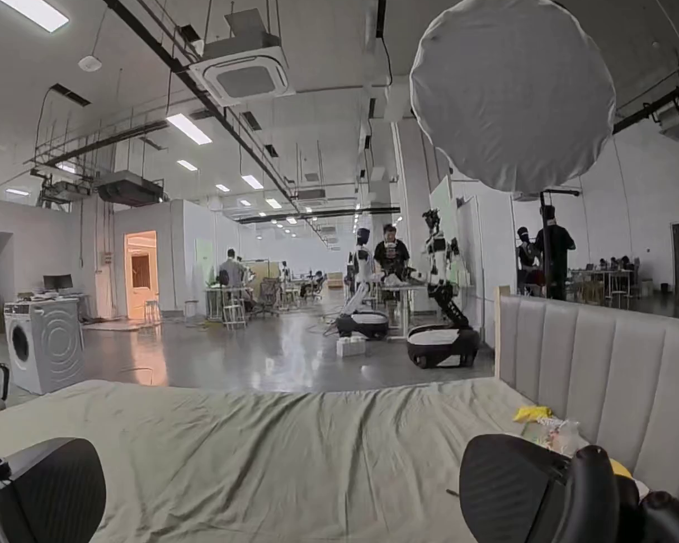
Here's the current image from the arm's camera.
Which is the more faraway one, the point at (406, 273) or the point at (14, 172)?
the point at (14, 172)
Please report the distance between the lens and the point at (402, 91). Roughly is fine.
around 14ft
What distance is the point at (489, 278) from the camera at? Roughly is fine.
around 11ft
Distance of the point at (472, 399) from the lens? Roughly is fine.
around 3ft
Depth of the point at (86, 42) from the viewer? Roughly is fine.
around 11ft
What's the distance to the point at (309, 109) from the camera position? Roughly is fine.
around 24ft
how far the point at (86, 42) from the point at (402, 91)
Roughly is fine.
around 18ft
